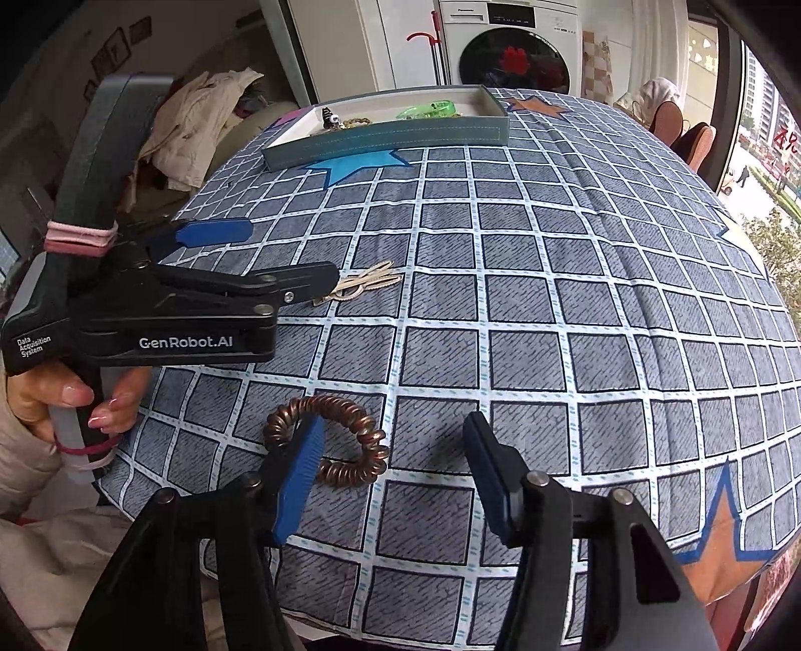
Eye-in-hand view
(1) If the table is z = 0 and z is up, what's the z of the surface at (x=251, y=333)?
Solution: Its height is 5.8 centimeters.
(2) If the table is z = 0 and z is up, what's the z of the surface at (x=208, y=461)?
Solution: Its height is 0.0 centimeters.
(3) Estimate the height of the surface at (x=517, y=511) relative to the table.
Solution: It's 4.7 centimeters up.
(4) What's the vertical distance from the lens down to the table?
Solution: The camera is at 13.2 centimeters.
